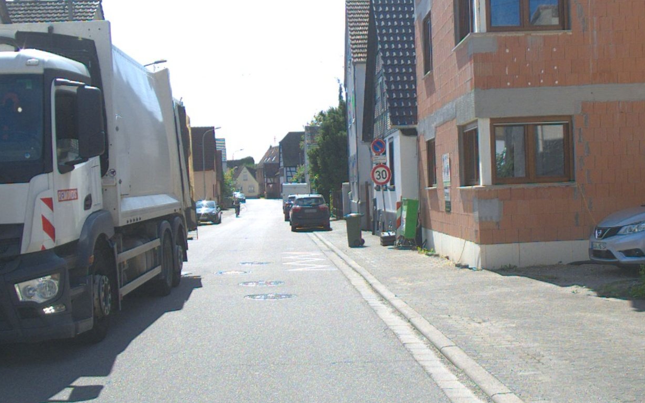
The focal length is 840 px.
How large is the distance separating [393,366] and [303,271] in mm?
9662

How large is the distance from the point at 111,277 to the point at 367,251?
13.7 metres

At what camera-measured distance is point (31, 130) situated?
1006 centimetres

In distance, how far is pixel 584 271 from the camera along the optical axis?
47.2 ft

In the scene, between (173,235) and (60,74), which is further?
(173,235)

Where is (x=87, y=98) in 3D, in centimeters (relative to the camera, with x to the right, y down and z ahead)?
(-262, -110, 953)

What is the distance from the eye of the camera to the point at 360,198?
116ft

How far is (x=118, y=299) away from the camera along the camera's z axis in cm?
992

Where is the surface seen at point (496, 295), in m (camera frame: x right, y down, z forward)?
(2.51, 1.29, 12.10)

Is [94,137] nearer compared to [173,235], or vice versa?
[94,137]

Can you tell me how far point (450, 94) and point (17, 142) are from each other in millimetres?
10520

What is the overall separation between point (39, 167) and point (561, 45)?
1050 cm

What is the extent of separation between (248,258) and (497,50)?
9.00m

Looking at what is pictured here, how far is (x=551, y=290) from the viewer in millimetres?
12113

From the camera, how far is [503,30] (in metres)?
15.9

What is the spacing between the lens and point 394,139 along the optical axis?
25.5 metres

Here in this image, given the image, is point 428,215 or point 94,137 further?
point 428,215

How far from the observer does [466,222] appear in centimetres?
1696

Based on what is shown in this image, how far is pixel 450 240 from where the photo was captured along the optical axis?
19095 millimetres

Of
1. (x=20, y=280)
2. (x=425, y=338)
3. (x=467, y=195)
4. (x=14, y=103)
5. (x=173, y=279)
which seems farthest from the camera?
(x=467, y=195)

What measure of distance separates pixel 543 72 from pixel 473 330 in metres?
7.68

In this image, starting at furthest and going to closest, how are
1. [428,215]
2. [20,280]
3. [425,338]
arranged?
1. [428,215]
2. [425,338]
3. [20,280]

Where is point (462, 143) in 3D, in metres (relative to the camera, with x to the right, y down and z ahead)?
(2.92, -1.16, 17.55)
